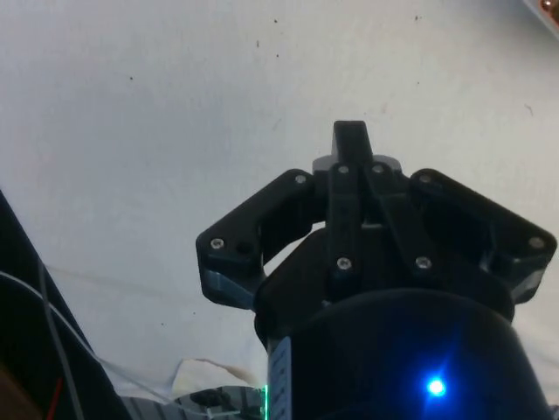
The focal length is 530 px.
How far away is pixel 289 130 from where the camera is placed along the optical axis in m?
0.502

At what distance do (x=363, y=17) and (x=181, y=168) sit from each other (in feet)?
0.756

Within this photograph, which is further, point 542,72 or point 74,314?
point 74,314

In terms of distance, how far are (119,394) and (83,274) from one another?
342 mm

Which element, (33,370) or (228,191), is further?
(33,370)

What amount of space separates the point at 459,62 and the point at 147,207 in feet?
1.135

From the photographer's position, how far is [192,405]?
3.056ft

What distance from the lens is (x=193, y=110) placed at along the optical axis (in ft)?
1.594

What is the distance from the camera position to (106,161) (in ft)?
1.747

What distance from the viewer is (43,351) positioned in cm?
99.9

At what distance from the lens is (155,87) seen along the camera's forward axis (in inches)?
18.46

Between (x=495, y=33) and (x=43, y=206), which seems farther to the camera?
(x=43, y=206)

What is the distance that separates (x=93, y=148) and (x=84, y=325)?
0.344 meters

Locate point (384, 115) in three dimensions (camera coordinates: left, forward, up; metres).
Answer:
(-0.095, 0.489, 0.095)

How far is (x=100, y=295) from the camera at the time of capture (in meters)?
0.708

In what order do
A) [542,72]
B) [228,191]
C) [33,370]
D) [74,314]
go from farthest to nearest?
[33,370], [74,314], [228,191], [542,72]

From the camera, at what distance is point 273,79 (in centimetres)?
46.1

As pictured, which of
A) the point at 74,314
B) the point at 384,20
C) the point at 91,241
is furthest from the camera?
the point at 74,314

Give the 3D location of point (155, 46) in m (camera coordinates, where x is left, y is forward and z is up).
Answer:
(0.103, 0.440, 0.142)

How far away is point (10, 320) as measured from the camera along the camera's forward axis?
3.005 ft

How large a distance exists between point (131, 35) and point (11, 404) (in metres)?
0.830

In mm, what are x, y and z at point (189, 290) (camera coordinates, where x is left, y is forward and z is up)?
(121, 695, -92)

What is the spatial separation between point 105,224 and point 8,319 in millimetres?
442
